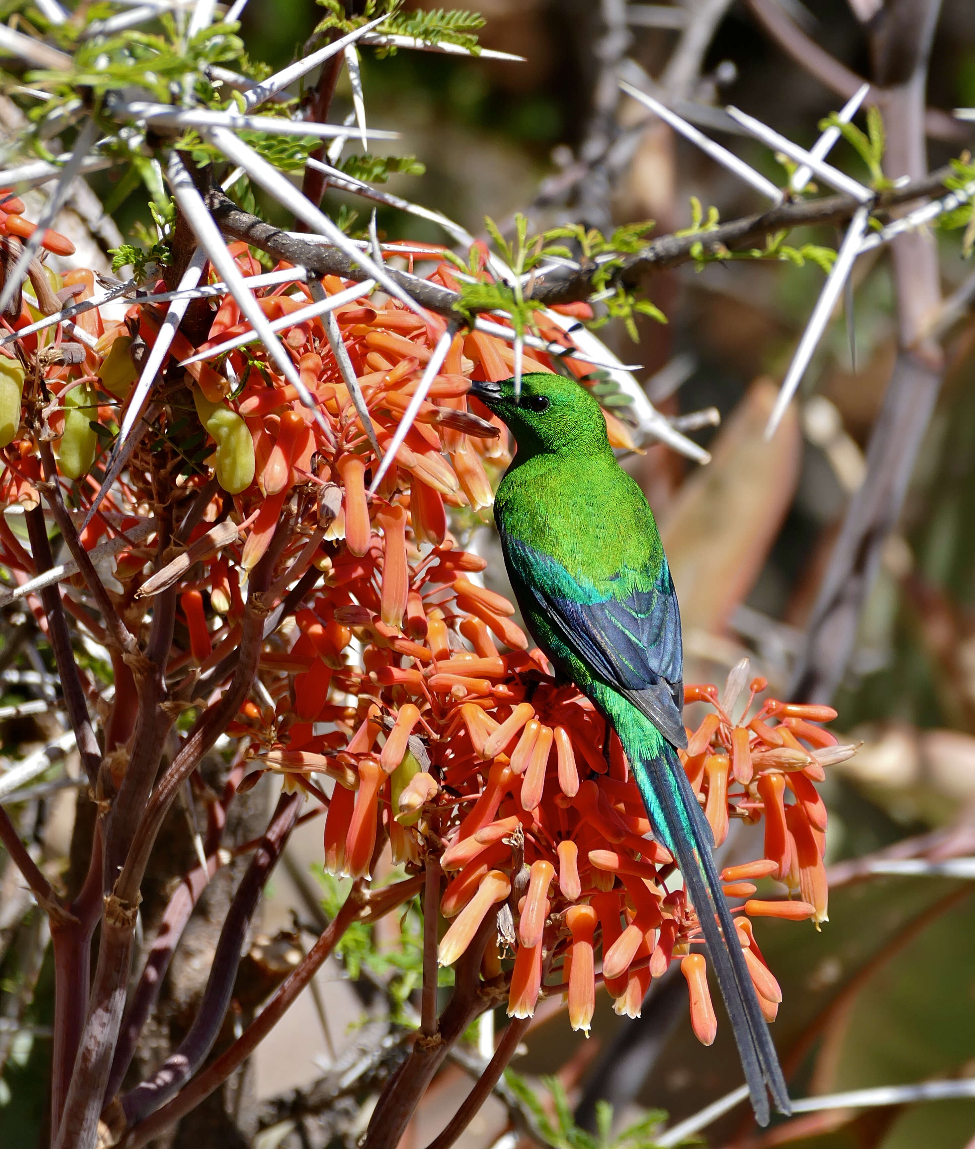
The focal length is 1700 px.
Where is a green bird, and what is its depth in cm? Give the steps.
Pixel: (615, 644)
Edges: (523, 379), (782, 1109)
Size in pixels = sqrt((782 - 523)^2 + (1109 - 379)^2) = 775 px
True size ≈ 28.2 cm
Distance from the camera = focal length * true size / size in pixels = 1700 * 28.2 / 775 = 61.9 cm
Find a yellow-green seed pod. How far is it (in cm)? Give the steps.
Pixel: (228, 444)
Edges: (198, 387), (245, 489)
Size in pixels = sqrt((245 - 198)^2 + (489 - 387)^2) = 112 px
True size ≈ 3.0 cm
Distance from the camera = focal length * true size / size in pixels = 1700 * 3.0 / 112 = 45.5 cm
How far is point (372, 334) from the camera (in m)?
0.475
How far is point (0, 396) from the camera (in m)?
0.442
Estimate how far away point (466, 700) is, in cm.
50.1
